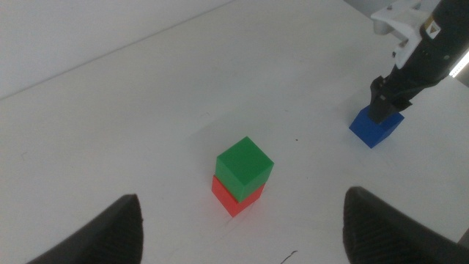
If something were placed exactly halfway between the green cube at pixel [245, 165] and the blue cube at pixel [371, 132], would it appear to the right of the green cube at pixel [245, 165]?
yes

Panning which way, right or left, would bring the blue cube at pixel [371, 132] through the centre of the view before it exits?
right

